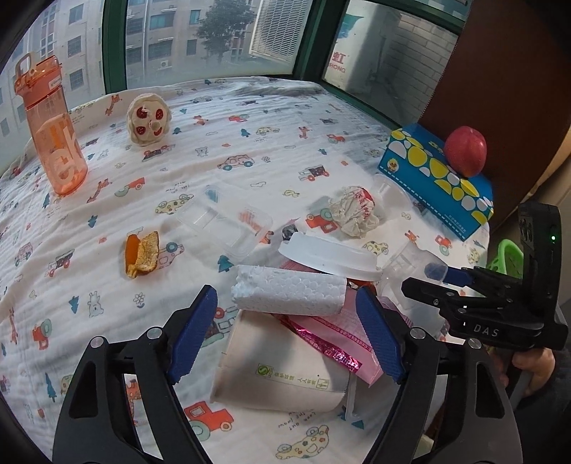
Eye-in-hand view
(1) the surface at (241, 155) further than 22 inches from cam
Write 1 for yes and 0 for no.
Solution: 0
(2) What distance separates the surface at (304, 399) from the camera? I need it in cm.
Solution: 11 centimetres
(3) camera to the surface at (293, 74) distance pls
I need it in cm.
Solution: 65 centimetres
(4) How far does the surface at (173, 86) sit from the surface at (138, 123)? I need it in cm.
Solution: 25 centimetres
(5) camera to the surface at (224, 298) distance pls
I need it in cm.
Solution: 19 centimetres
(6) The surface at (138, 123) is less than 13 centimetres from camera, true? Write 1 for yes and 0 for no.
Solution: 0
